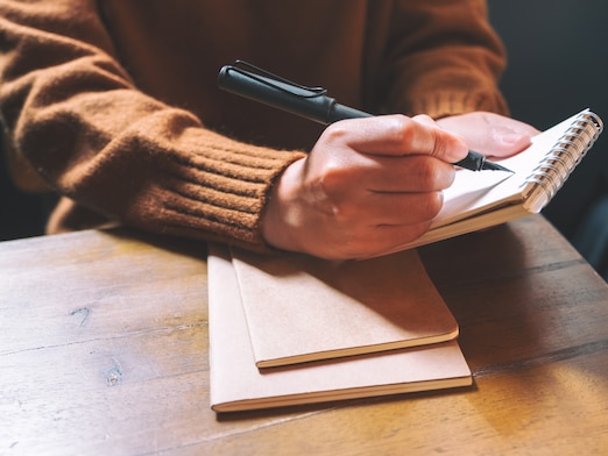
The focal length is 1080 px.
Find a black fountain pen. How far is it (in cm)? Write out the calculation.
Pixel: (306, 102)
Edges: (220, 72), (511, 172)
Apparent size = sqrt((511 - 220)^2 + (172 - 72)^2) = 308 px
True size: about 15.0 cm
Depth = focal length * true size / apparent size = 1080 * 15.0 / 308 = 52.6 cm
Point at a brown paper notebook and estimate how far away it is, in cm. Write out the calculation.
Pixel: (309, 376)
Edges: (211, 343), (467, 385)
Apparent size = sqrt((467 - 211)^2 + (385 - 343)^2) = 259 px
True size: about 11.6 cm
Depth = focal length * true size / apparent size = 1080 * 11.6 / 259 = 48.4 cm
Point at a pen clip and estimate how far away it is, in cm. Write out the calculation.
Pixel: (278, 80)
Edges: (230, 65), (322, 95)
Apparent size = sqrt((322 - 230)^2 + (95 - 65)^2) = 97 px
True size: about 5.1 cm
Depth = focal length * true size / apparent size = 1080 * 5.1 / 97 = 56.8 cm
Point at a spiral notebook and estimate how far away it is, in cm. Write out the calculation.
Pixel: (516, 186)
Edges: (395, 249), (602, 126)
Apparent size = sqrt((602 - 395)^2 + (249 - 126)^2) = 241 px
True size: about 11.3 cm
Depth = focal length * true size / apparent size = 1080 * 11.3 / 241 = 50.6 cm
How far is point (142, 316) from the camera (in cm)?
52.5
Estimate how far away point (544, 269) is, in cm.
56.0
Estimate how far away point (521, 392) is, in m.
0.478
